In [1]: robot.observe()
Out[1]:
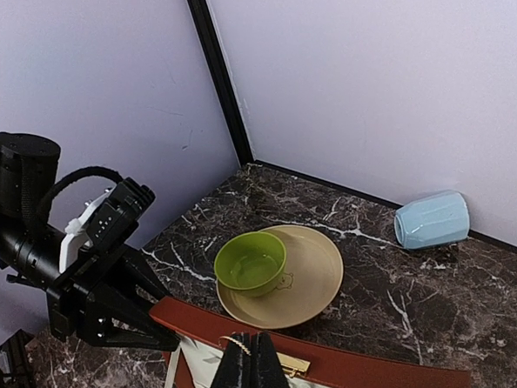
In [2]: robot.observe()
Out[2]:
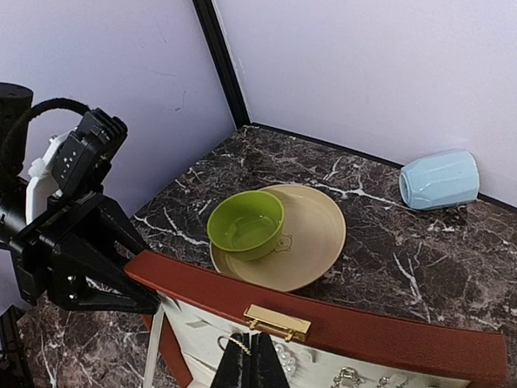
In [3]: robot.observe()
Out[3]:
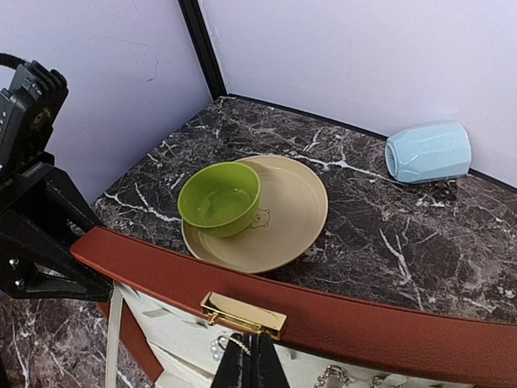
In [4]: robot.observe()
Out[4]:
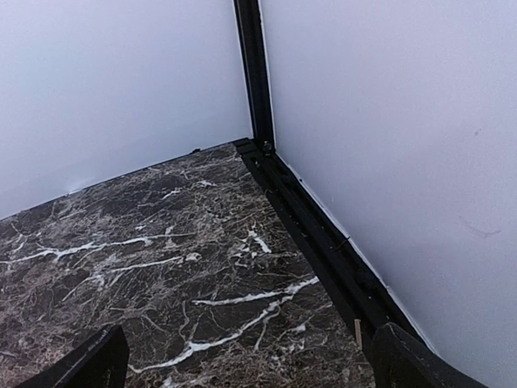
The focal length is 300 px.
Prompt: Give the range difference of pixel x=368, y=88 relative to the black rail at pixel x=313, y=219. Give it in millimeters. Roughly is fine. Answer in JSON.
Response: {"value_mm": -128}

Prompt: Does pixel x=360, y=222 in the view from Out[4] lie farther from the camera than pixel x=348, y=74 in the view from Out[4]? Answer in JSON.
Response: {"value": true}

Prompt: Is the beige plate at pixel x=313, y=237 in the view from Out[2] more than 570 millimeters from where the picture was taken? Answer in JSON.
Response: {"value": false}

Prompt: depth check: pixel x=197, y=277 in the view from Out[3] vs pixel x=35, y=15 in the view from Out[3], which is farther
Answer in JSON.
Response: {"value": "pixel x=35, y=15 in the view from Out[3]"}

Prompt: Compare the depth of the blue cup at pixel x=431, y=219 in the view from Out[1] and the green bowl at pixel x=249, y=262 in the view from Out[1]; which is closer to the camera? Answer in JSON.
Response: {"value": "blue cup"}

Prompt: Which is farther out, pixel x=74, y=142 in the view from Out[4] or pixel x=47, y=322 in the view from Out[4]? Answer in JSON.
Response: {"value": "pixel x=74, y=142 in the view from Out[4]"}

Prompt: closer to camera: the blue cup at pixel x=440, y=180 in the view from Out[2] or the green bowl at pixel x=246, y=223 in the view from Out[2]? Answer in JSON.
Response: {"value": "blue cup"}

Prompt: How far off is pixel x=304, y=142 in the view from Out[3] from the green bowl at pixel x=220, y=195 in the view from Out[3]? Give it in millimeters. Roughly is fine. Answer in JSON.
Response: {"value_mm": 175}

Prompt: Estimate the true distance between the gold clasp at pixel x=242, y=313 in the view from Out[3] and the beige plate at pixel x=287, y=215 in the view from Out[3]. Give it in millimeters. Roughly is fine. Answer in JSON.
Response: {"value_mm": 305}

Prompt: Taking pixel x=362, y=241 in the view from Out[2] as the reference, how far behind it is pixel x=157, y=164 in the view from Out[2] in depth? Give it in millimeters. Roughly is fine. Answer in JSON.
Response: {"value_mm": 240}

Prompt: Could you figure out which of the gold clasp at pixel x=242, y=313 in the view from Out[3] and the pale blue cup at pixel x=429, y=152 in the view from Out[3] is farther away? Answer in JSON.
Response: {"value": "pale blue cup"}

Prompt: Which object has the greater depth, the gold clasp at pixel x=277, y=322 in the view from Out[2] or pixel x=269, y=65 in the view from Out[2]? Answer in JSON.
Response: {"value": "pixel x=269, y=65 in the view from Out[2]"}

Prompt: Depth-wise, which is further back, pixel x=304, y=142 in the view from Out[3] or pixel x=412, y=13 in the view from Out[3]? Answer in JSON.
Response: {"value": "pixel x=304, y=142 in the view from Out[3]"}

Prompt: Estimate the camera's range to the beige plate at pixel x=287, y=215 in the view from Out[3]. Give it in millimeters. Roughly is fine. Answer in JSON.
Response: {"value_mm": 403}

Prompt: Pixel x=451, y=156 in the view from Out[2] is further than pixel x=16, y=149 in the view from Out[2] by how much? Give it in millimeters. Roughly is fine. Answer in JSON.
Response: {"value_mm": 199}

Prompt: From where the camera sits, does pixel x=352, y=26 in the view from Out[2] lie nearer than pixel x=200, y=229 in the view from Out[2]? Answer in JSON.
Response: {"value": true}

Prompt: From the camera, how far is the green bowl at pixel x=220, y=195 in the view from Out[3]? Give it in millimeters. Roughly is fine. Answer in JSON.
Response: {"value_mm": 429}

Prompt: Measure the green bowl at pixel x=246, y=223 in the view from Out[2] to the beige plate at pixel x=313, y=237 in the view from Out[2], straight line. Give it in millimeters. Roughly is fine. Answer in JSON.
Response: {"value_mm": 107}

